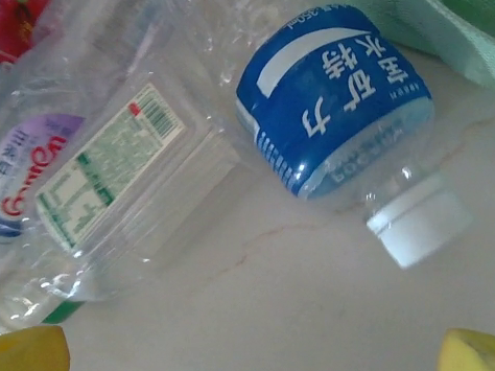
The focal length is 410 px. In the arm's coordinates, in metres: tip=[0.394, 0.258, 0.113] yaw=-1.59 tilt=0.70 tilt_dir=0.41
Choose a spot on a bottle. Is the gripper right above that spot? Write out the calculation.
Bottle: pixel (60, 86)
Where the gripper would land: (323, 307)
Gap right in the image ≈ -0.114 m
Gap up in the image ≈ 0.102 m
Image right, in the arm's axes = (cos(yaw), sin(yaw)) = (cos(-1.59), sin(-1.59)) = (-0.019, -1.000)
Image up, in the arm's axes = (-sin(yaw), cos(yaw)) = (1.000, -0.019)
Move = gap right · image right + gap up · image up = -0.114 · (-0.019, -1.000) + 0.102 · (1.000, -0.019) = (0.104, 0.112) m
Target = tip + move = (0.394, 0.258) + (0.104, 0.112) = (0.498, 0.370) m
Distance to move = √(0.104² + 0.112²) = 0.153 m
Lined up (within 0.02 m)? 0.153 ≥ 0.02, so no
